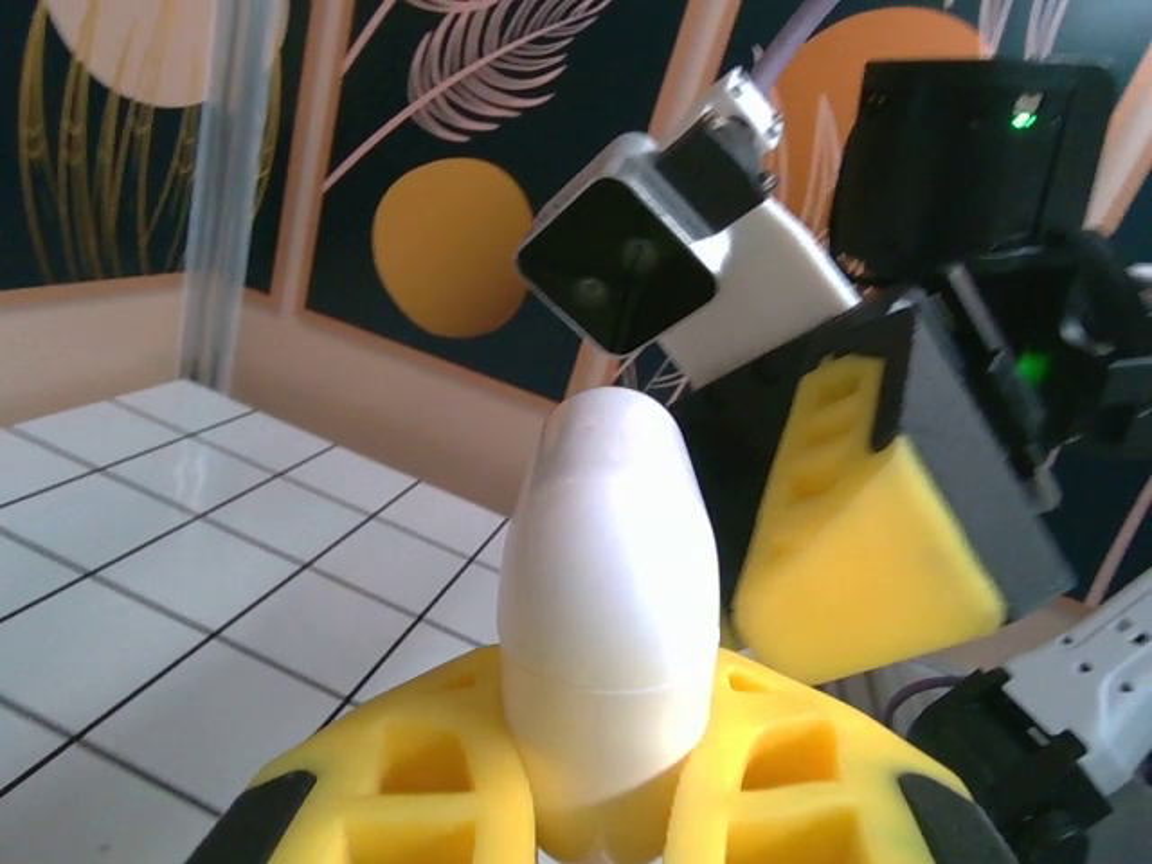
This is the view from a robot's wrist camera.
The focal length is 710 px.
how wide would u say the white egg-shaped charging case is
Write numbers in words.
two centimetres

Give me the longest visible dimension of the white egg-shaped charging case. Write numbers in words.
five centimetres

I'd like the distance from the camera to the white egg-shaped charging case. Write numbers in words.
six centimetres

